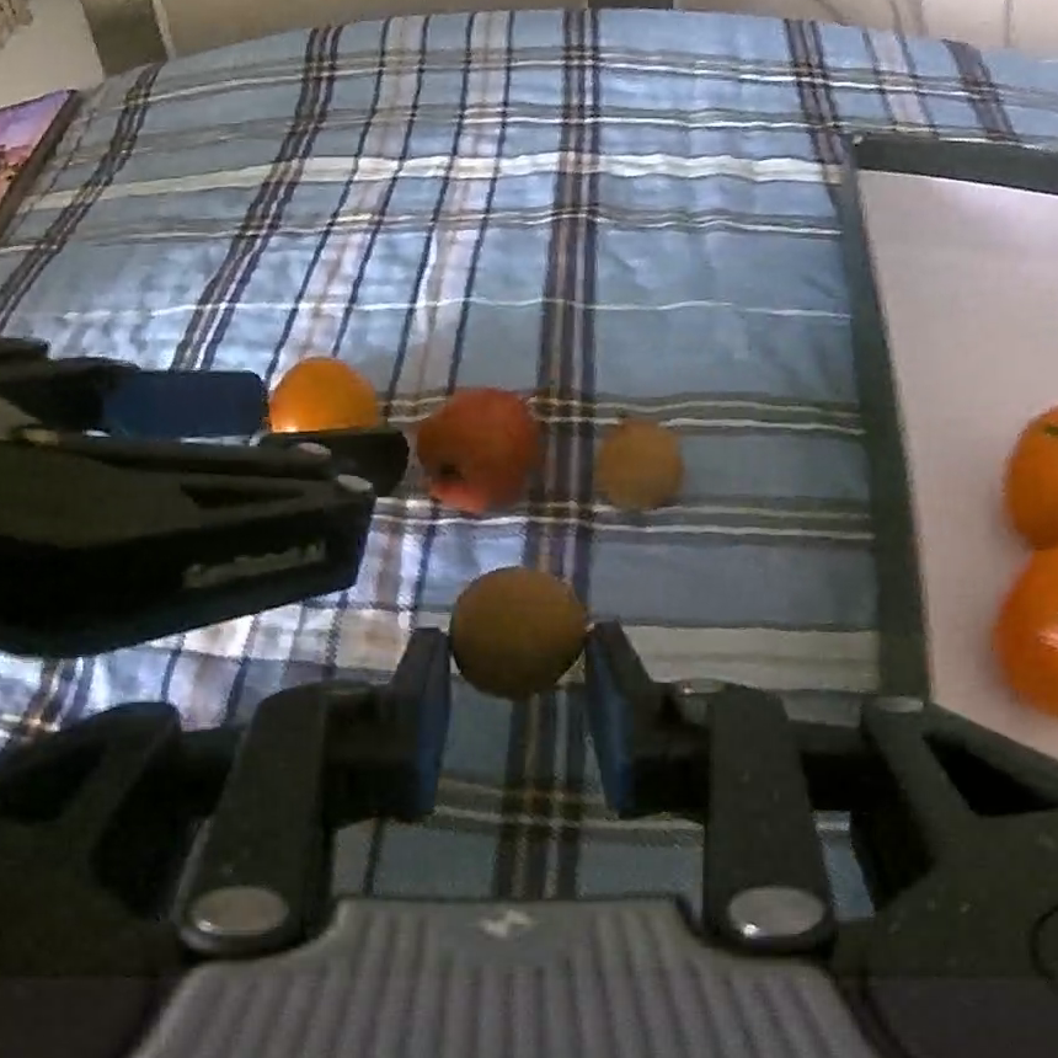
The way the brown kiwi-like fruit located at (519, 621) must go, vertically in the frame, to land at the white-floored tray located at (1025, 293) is up.
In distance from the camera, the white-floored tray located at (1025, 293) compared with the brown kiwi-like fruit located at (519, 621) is farther.
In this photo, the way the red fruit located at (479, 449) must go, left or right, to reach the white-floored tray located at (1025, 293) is right.
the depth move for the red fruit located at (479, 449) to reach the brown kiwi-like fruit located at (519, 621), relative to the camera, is closer
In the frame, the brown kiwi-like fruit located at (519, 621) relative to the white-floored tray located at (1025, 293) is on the left.
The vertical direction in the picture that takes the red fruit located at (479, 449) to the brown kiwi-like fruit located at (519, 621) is down.
